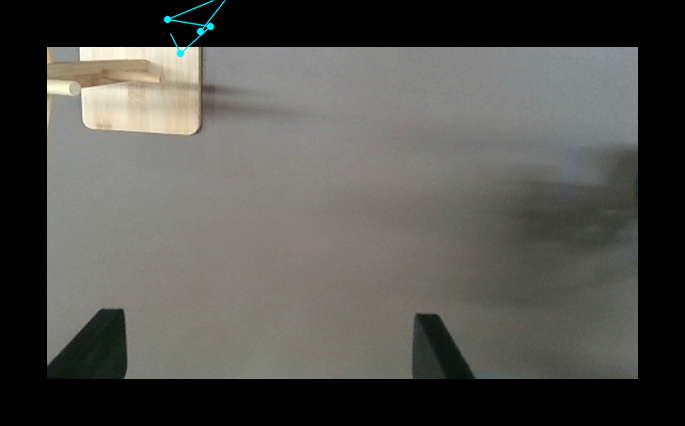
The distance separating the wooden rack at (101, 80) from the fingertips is 0.42 metres.
